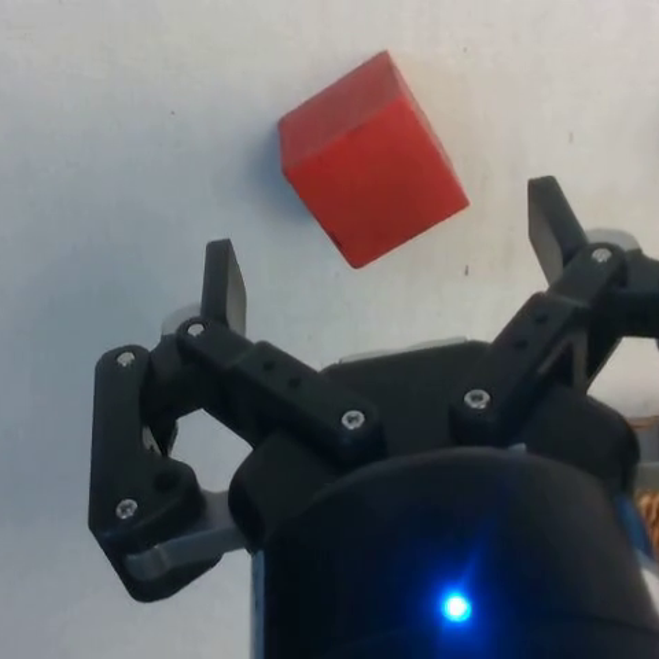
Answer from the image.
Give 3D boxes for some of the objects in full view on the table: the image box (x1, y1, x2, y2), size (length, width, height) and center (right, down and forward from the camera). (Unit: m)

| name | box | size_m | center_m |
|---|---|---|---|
| red cube | [279, 52, 468, 268] | [0.050, 0.049, 0.055] | [0.015, -0.064, 0.311] |

